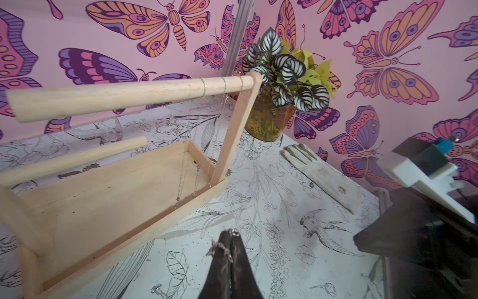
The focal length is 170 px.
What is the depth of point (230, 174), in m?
0.44
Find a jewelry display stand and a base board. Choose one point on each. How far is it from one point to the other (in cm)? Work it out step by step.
Jewelry display stand: at (83, 220), depth: about 26.7 cm
Base board: at (107, 209), depth: about 28.9 cm
Gap across the image: about 2.4 cm
Depth gap = 28.9 - 26.7 = 2.2 cm
Straight-line distance = sqrt(gap across the image^2 + depth gap^2) = sqrt(2.4^2 + 2.2^2) = 3.3 cm
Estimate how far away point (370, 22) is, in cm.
46.3
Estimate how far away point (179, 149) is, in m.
0.42
